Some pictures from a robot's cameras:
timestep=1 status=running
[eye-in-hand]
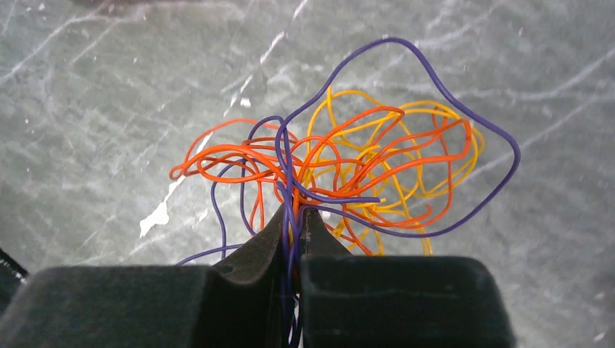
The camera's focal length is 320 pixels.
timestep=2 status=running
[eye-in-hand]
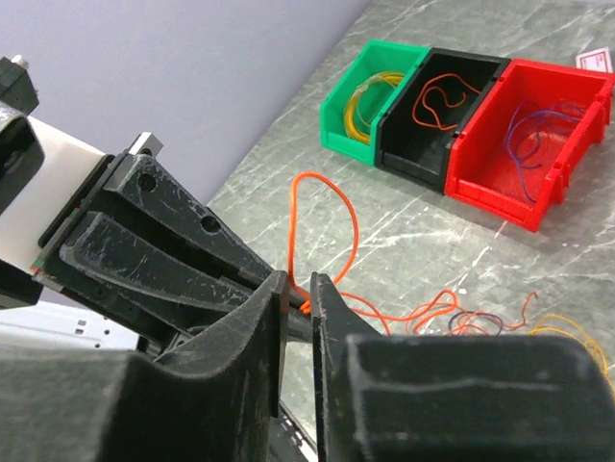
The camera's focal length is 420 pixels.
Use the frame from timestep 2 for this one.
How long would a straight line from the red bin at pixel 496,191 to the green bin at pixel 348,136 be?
26.7 centimeters
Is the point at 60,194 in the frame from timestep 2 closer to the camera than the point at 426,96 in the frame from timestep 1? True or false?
true
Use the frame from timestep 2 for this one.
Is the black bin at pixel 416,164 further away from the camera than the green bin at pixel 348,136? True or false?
false
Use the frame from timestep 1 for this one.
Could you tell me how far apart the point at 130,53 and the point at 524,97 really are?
32.0 centimeters
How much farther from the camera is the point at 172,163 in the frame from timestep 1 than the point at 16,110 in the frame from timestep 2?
13.3 centimeters
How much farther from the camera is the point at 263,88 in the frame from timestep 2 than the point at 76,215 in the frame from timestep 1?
53.4 centimeters
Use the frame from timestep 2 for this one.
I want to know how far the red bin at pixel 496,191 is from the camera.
47.8 centimeters
